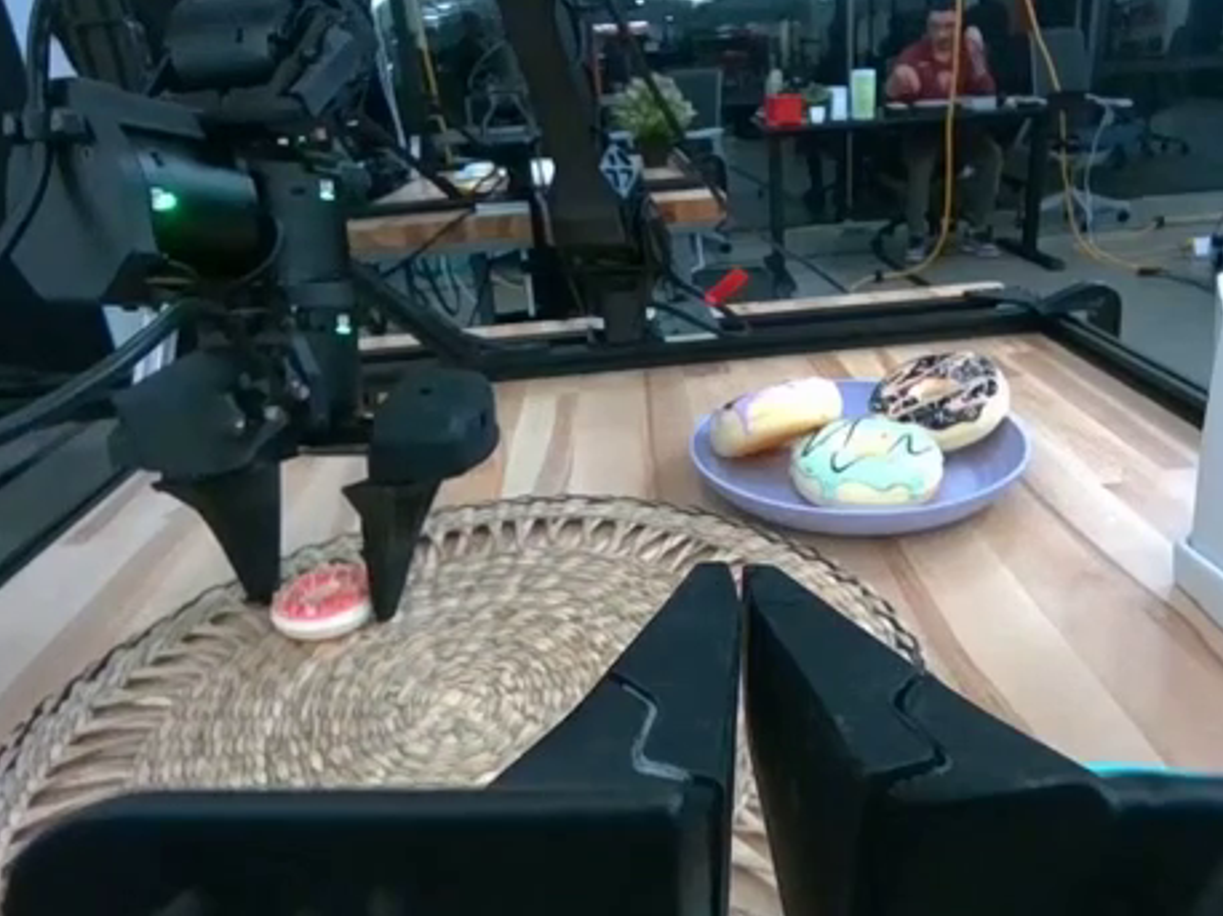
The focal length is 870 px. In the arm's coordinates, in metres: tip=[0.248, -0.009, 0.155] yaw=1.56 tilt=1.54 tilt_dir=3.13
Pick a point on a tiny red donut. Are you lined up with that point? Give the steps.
Tiny red donut: at (319, 610)
Spot straight below the gripper: below the image
Error right in the image ~ -0.188 m
Error up in the image ~ 0.247 m
Image right, in the arm's axes = (cos(yaw), sin(yaw)) = (cos(1.56), sin(1.56)) = (0.011, 1.000)
Image up, in the arm's axes = (-sin(yaw), cos(yaw)) = (-1.000, 0.011)
Move = error right * image right + error up * image up = -0.188 * (0.011, 1.000) + 0.247 * (-1.000, 0.011) = (-0.249, -0.185) m
Target = tip + move = (0.248, -0.009) + (-0.249, -0.185) = (-0.001, -0.194) m
Distance to move = sqrt((-0.249)**2 + (-0.185)**2) = 0.310 m
Lined up (within 0.02 m)? 0.310 >= 0.02, so no
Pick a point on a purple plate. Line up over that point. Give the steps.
Purple plate: at (754, 479)
Spot straight below the gripper: below the image
Error right in the image ~ 0.022 m
Error up in the image ~ 0.379 m
Image right, in the arm's axes = (cos(yaw), sin(yaw)) = (cos(1.56), sin(1.56)) = (0.011, 1.000)
Image up, in the arm's axes = (-sin(yaw), cos(yaw)) = (-1.000, 0.011)
Move = error right * image right + error up * image up = 0.022 * (0.011, 1.000) + 0.379 * (-1.000, 0.011) = (-0.379, 0.026) m
Target = tip + move = (0.248, -0.009) + (-0.379, 0.026) = (-0.131, 0.017) m
Distance to move = sqrt((-0.379)**2 + 0.026**2) = 0.380 m
Lined up to begin with (within 0.02 m)? 0.380 >= 0.02, so no
